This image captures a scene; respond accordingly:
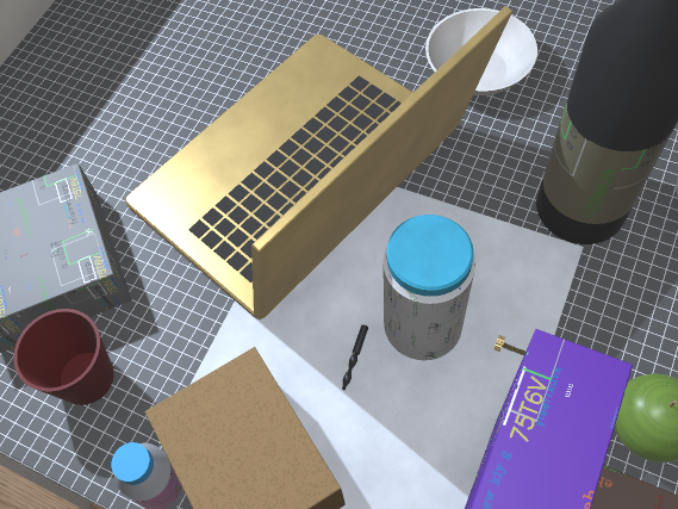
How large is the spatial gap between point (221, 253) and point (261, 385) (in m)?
0.177

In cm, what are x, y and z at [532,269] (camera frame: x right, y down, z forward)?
(18.7, 1.5, 75.5)

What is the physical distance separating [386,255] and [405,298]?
0.128 feet

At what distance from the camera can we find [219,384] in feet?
2.112

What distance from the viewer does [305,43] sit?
35.26 inches

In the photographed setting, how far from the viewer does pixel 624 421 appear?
0.635 metres

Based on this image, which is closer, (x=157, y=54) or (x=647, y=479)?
(x=647, y=479)

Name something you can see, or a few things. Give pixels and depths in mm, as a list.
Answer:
- laptop [296,151]: 823 mm
- bottle [147,477]: 597 mm
- box [244,461]: 612 mm

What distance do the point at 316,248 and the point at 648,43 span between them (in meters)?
0.321

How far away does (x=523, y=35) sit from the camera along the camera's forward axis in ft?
2.820

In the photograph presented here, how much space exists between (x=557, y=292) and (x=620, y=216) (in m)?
0.091

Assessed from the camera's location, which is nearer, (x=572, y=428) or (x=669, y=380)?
(x=572, y=428)

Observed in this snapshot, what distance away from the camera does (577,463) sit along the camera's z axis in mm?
462

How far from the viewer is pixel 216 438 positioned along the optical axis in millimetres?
622

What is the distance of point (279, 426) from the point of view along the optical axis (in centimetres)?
62.4

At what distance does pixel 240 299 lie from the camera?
744 mm

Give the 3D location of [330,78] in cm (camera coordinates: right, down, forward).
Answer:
(-1.0, -19.9, 86.8)
